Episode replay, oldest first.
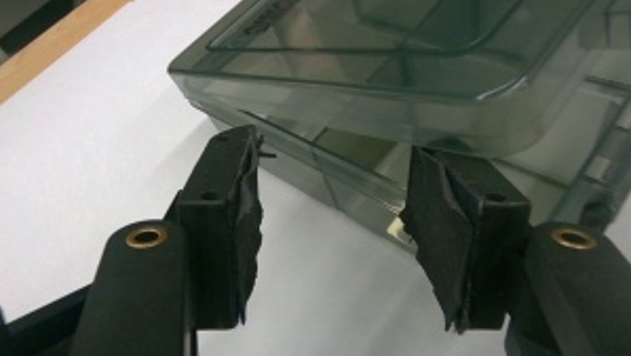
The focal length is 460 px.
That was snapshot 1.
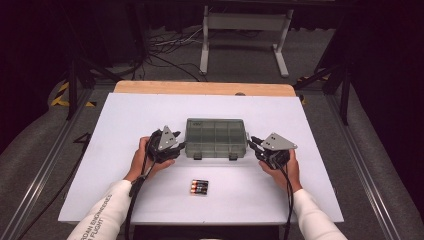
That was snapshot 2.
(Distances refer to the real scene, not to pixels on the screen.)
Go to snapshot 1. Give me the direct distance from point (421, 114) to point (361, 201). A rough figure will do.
5 cm
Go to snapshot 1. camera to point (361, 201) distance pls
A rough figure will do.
14 cm
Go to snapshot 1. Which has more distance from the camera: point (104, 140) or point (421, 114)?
point (104, 140)
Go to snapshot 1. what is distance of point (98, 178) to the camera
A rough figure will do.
21 cm
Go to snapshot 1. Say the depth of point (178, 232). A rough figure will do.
7 cm
